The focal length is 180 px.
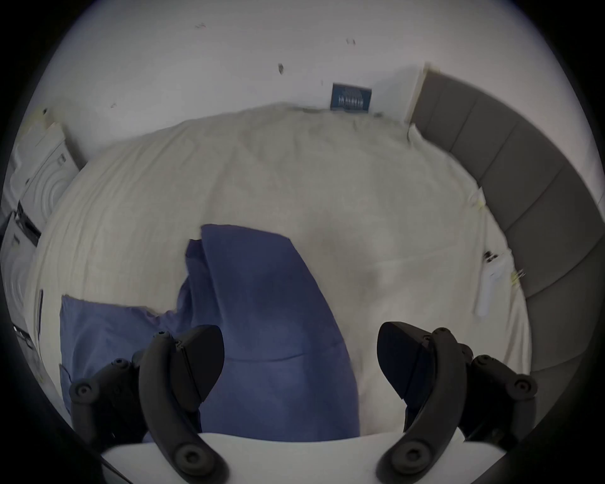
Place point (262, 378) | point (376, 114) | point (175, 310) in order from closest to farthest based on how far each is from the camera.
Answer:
point (262, 378), point (175, 310), point (376, 114)

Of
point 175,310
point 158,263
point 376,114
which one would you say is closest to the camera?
point 175,310

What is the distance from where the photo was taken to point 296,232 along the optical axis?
0.793ft

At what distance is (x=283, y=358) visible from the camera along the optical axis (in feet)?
0.532

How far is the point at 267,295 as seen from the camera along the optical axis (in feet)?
0.636

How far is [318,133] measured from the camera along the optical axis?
1.354ft

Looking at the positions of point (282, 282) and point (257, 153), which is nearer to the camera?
point (282, 282)

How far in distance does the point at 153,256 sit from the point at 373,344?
327 mm

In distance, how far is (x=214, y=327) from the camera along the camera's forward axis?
0.092 meters

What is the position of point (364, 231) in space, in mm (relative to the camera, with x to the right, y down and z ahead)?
(88, -17, 245)

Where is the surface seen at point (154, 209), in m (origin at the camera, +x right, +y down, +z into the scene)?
(-0.284, -0.065, 0.263)

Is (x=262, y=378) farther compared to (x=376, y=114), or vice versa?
(x=376, y=114)

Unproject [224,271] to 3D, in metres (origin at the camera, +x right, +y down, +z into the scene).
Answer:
(-0.093, 0.034, 0.200)

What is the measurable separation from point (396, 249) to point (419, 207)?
116 mm

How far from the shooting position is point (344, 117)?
520mm

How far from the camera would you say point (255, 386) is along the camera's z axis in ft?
0.475

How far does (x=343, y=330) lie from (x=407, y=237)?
16.4 centimetres

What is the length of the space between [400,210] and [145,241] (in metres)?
0.432

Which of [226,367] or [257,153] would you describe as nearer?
[226,367]

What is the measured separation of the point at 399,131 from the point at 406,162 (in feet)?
0.807

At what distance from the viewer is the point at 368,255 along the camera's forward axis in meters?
0.224

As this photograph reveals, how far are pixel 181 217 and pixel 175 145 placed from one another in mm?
344

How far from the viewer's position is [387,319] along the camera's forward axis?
18.1cm
